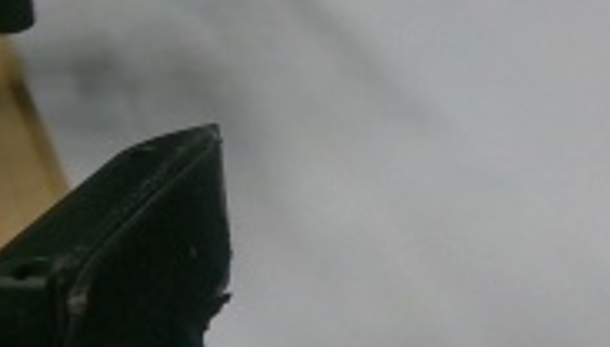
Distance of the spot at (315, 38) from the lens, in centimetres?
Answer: 43.0 centimetres
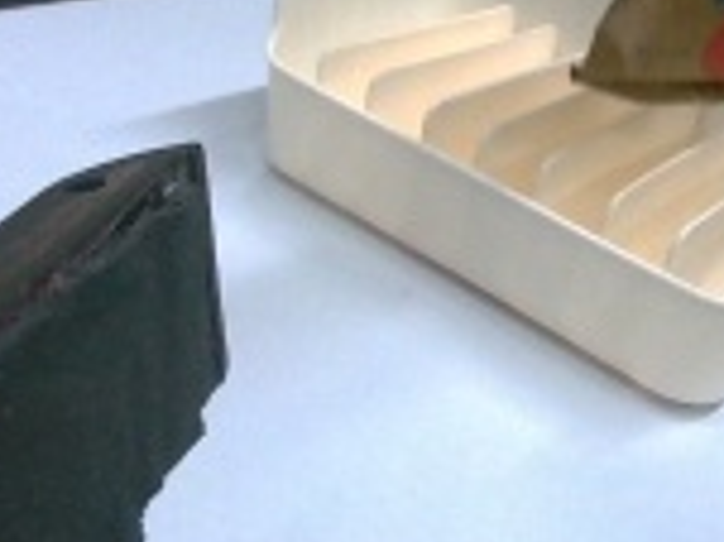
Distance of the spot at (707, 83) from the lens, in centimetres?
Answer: 33.6 centimetres
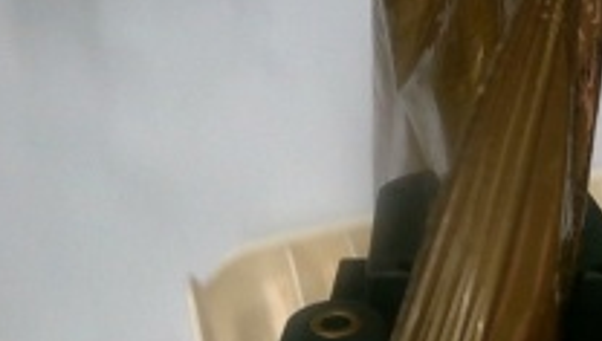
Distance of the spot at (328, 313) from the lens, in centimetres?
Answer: 7.6 centimetres
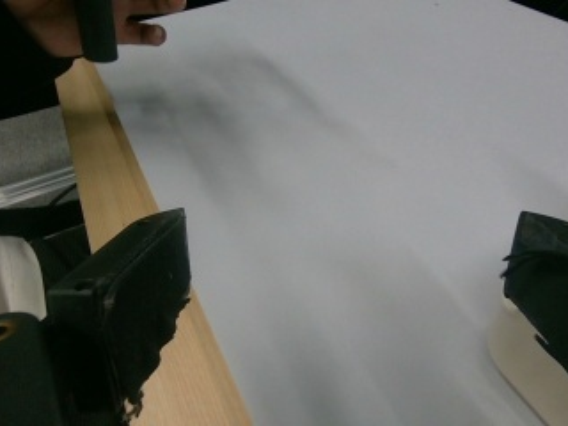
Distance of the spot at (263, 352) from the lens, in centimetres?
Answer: 20.9 centimetres
